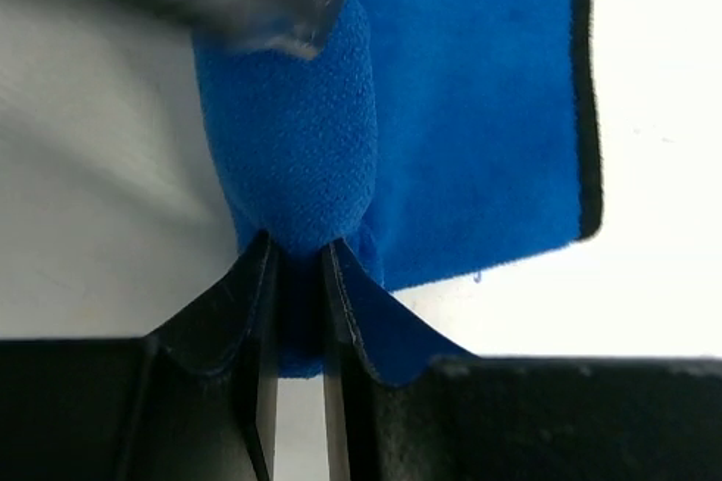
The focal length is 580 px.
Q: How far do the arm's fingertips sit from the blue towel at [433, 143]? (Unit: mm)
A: approx. 57 millimeters
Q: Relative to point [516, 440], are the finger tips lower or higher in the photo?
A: higher
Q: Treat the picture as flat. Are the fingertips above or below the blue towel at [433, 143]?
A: below
